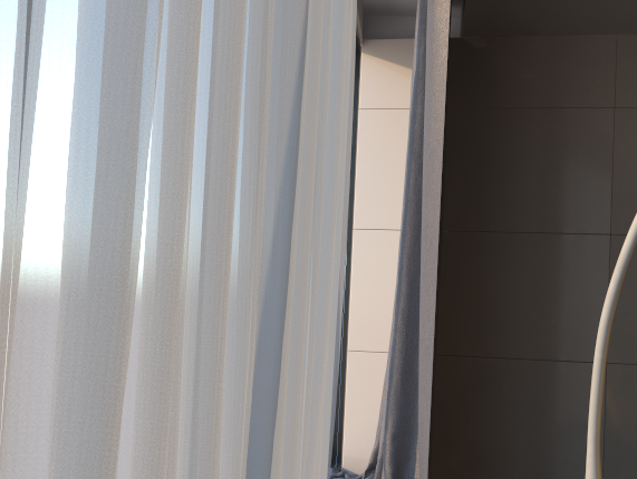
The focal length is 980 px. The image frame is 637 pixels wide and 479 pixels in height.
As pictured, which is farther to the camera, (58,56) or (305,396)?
(305,396)

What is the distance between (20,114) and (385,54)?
5086 millimetres

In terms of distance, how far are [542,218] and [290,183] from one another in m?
3.55

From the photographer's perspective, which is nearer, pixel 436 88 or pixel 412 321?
pixel 436 88

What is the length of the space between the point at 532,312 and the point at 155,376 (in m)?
4.40

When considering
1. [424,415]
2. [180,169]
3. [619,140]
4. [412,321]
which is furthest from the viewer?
[619,140]

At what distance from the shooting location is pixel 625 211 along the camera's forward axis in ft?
16.9

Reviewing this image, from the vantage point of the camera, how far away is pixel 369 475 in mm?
4930

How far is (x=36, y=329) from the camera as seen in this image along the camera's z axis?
84 centimetres

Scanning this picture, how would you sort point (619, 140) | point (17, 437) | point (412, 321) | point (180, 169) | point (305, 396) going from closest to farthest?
point (17, 437)
point (180, 169)
point (305, 396)
point (412, 321)
point (619, 140)

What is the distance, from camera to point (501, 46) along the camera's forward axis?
547 cm

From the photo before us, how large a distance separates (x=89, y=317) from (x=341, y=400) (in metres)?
4.93

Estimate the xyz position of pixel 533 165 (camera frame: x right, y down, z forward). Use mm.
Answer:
(1188, -410, 5342)

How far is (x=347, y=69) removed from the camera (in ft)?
11.8

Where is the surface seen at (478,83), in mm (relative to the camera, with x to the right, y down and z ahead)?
(899, -882, 5495)

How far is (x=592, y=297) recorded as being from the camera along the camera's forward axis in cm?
516

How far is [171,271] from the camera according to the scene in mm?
1102

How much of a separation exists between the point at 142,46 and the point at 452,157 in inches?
185

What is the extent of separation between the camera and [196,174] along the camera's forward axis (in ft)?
4.47

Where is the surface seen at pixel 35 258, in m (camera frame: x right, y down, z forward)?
(-0.23, 0.02, 0.84)

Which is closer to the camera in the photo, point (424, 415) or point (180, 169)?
point (180, 169)

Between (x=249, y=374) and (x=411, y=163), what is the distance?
2.38 m

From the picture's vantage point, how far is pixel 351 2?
3636mm
